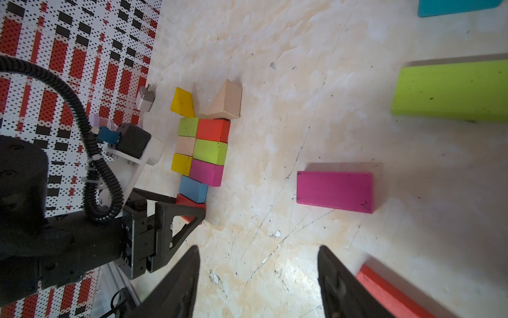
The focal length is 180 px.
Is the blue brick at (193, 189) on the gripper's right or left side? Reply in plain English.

From what I can see, left.

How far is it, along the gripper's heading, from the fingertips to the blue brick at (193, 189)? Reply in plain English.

Close to 0.160 m.

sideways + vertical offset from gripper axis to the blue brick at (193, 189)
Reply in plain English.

The gripper should go 0.097 m left and 0.076 m down.

